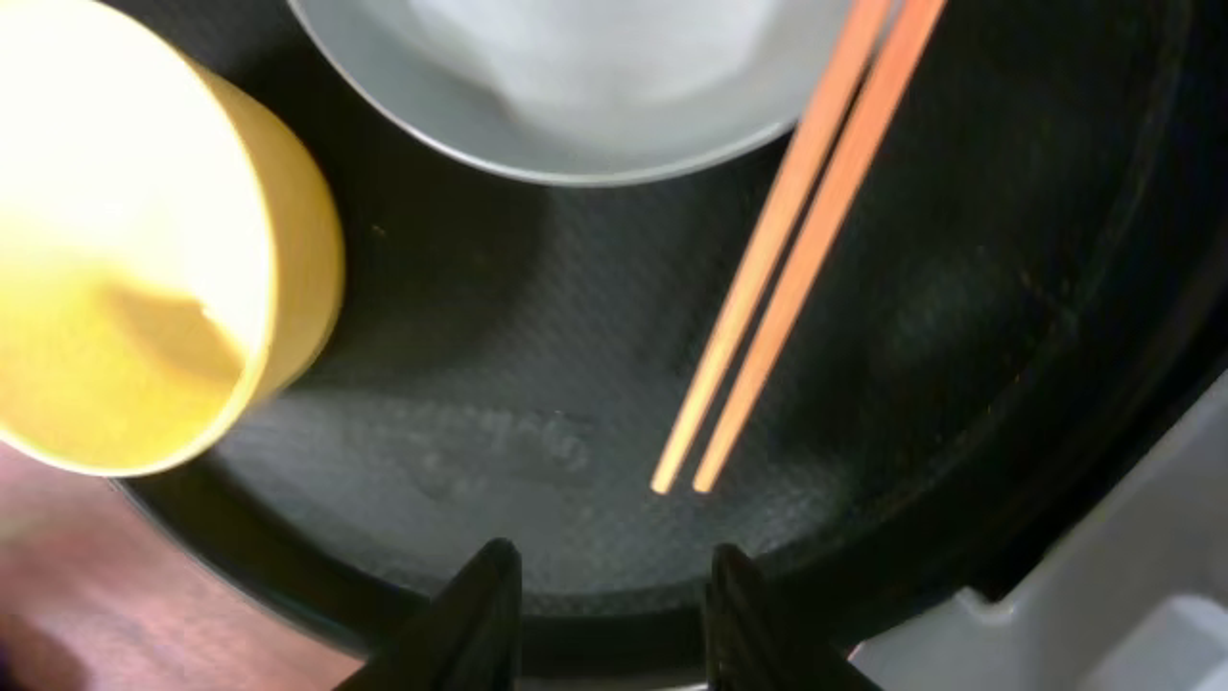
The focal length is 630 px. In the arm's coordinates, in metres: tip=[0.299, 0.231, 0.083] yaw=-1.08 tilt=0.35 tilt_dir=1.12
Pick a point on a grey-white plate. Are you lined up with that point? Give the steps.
Grey-white plate: pixel (572, 93)
Spot straight below the gripper: (672, 422)
Offset right in the picture ≈ -0.028 m
Offset up in the picture ≈ 0.091 m
Picture right, in the arm's axes = (cos(yaw), sin(yaw)) = (cos(-1.08), sin(-1.08)) = (0.471, -0.882)
Picture up, in the arm's axes = (-sin(yaw), cos(yaw)) = (0.882, 0.471)
Move = offset right × picture right + offset up × picture up = -0.028 × (0.471, -0.882) + 0.091 × (0.882, 0.471) = (0.067, 0.068) m
New position = tip + move = (0.299, 0.231) + (0.067, 0.068) = (0.366, 0.299) m
Length of the move = √(0.067² + 0.068²) = 0.095 m
Lined up (within 0.02 m)? 0.095 ≥ 0.02, so no
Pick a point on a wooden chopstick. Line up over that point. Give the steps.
Wooden chopstick: pixel (710, 371)
Spot straight below the gripper: (672, 422)
Offset right in the picture ≈ 0.011 m
Offset up in the picture ≈ 0.016 m
Picture right, in the arm's axes = (cos(yaw), sin(yaw)) = (cos(-1.08), sin(-1.08)) = (0.471, -0.882)
Picture up, in the arm's axes = (-sin(yaw), cos(yaw)) = (0.882, 0.471)
Move = offset right × picture right + offset up × picture up = 0.011 × (0.471, -0.882) + 0.016 × (0.882, 0.471) = (0.019, -0.002) m
New position = tip + move = (0.299, 0.231) + (0.019, -0.002) = (0.318, 0.229) m
Length of the move = √(0.019² + (-0.002)²) = 0.019 m
Lined up to begin with (within 0.02 m)? 0.019 < 0.02, so yes
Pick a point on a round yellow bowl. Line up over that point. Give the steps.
Round yellow bowl: pixel (173, 233)
Spot straight below the gripper: (672, 422)
Offset right in the picture ≈ -0.163 m
Offset up in the picture ≈ 0.054 m
Picture right, in the arm's axes = (cos(yaw), sin(yaw)) = (cos(-1.08), sin(-1.08)) = (0.471, -0.882)
Picture up, in the arm's axes = (-sin(yaw), cos(yaw)) = (0.882, 0.471)
Move = offset right × picture right + offset up × picture up = -0.163 × (0.471, -0.882) + 0.054 × (0.882, 0.471) = (-0.029, 0.169) m
New position = tip + move = (0.299, 0.231) + (-0.029, 0.169) = (0.270, 0.400) m
Length of the move = √((-0.029)² + 0.169²) = 0.171 m
Lined up to begin with (within 0.02 m)? 0.171 ≥ 0.02, so no
